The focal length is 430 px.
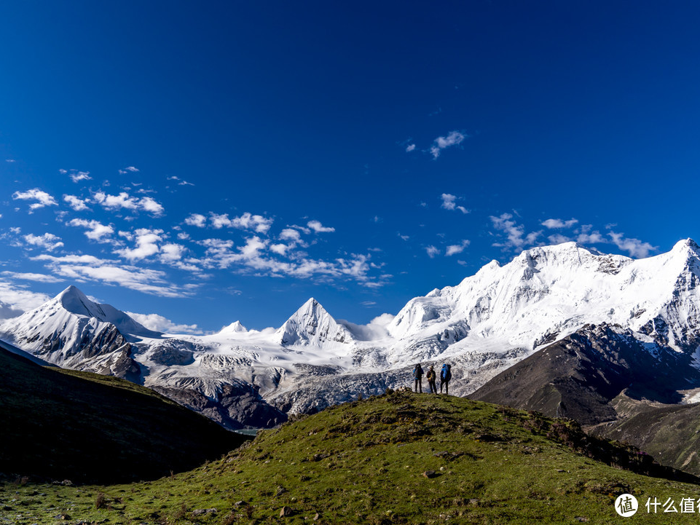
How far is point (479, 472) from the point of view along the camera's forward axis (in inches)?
979

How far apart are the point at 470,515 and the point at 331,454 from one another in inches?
594

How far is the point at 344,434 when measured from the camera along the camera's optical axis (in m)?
36.9

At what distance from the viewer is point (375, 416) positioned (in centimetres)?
3938

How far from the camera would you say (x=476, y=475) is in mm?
24632

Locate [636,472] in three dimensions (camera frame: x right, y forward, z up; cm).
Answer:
(2049, 3074, -1508)

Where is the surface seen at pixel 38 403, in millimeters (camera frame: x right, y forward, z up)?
(-41934, 57072, -19113)

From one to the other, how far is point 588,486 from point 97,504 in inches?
1218

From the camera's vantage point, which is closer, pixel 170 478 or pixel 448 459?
pixel 448 459

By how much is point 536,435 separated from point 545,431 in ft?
6.81

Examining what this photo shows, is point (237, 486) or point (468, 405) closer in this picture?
point (237, 486)

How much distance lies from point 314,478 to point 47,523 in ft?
50.2

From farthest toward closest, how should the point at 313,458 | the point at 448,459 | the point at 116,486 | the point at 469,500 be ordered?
the point at 116,486 → the point at 313,458 → the point at 448,459 → the point at 469,500

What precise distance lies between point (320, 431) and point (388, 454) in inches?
454

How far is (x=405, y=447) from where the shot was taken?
31155 mm

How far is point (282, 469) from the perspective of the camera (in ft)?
106

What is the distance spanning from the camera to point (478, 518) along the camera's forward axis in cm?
1959

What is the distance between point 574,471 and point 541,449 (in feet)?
18.5

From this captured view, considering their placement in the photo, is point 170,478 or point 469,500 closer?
point 469,500

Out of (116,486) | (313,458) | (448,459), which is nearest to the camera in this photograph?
(448,459)

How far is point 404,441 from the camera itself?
3256cm

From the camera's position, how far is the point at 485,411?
40.7 metres

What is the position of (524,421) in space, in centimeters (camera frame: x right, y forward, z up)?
(1531, 3759, -1409)
